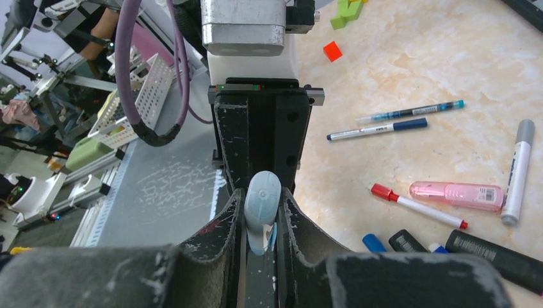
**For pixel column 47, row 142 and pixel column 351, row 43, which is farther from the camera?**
pixel column 47, row 142

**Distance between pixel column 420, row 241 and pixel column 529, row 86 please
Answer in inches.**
9.0in

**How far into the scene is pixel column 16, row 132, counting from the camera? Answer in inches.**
110.4in

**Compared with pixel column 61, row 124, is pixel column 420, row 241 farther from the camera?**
no

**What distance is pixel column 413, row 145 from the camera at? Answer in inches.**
14.3in

